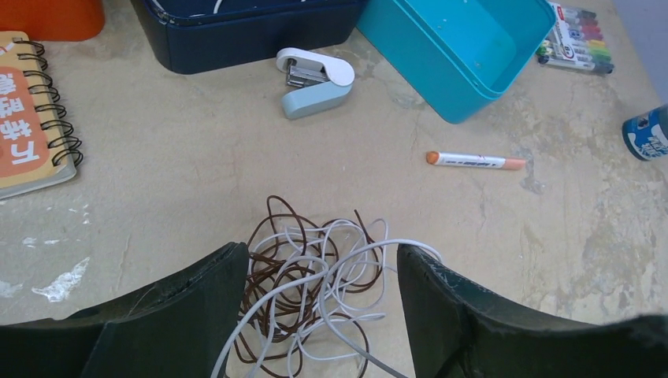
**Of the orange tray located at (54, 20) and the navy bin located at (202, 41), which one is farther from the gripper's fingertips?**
The orange tray

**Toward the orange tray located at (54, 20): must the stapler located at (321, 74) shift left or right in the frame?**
Left

